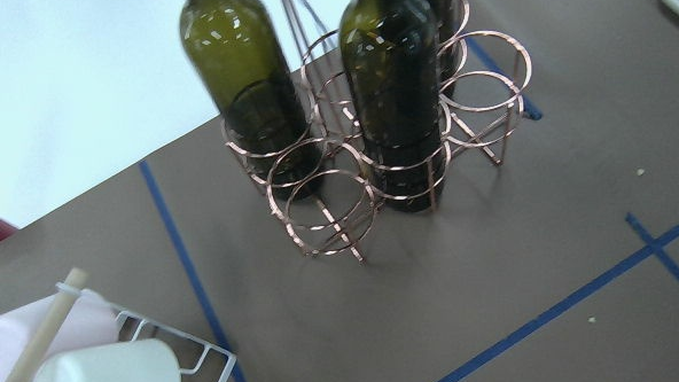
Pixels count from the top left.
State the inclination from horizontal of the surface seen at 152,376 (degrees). 75°
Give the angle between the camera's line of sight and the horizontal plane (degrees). 64°
